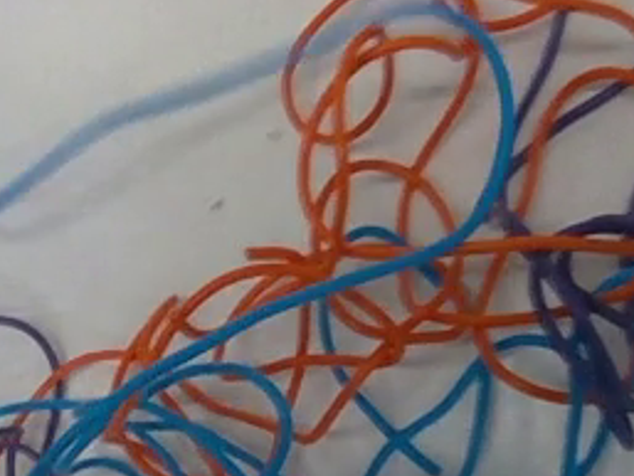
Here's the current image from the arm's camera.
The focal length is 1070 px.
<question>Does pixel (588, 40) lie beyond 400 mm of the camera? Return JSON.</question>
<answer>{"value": false}</answer>
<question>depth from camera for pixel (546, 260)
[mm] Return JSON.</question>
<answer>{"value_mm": 186}</answer>
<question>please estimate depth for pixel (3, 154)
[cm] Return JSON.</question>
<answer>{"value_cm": 23.0}</answer>
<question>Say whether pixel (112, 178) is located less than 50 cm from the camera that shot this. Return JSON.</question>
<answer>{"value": true}</answer>
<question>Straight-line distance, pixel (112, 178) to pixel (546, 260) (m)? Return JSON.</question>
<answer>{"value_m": 0.087}</answer>
